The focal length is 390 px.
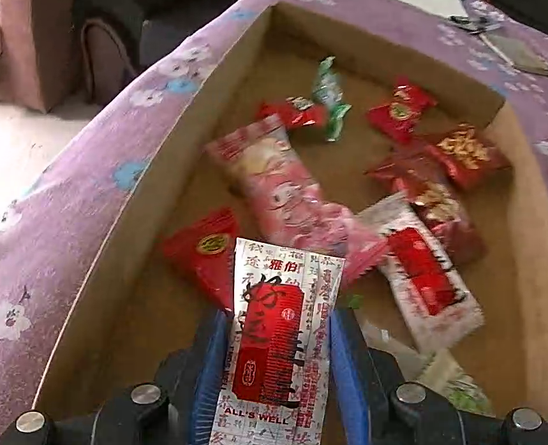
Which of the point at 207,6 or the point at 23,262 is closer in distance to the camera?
the point at 23,262

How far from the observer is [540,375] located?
151mm

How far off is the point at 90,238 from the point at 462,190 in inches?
8.38

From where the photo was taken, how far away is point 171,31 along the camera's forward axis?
1030 mm

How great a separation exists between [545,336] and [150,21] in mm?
1198

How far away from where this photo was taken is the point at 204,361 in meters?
0.092

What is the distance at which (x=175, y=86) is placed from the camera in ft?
0.762

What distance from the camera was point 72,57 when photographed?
118.4 cm

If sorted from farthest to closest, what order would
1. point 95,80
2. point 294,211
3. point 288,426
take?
1. point 95,80
2. point 294,211
3. point 288,426

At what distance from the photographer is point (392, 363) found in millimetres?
90

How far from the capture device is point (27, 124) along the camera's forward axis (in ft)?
3.916

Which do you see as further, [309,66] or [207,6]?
[207,6]

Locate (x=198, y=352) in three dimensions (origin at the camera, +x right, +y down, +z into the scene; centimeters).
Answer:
(-1.9, 3.3, 9.5)

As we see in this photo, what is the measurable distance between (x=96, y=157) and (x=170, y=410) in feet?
0.498

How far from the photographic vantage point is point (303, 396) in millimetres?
109

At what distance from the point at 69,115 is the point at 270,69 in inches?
50.24

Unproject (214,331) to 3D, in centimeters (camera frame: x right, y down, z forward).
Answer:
(-1.7, 3.0, 10.5)

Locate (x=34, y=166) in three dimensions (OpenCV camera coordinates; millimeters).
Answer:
(-772, -177, 1091)

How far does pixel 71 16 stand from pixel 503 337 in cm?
141.1

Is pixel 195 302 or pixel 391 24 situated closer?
pixel 195 302

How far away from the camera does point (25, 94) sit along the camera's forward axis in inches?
45.81

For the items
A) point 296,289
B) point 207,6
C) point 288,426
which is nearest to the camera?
point 288,426

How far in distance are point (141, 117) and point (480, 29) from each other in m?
0.504
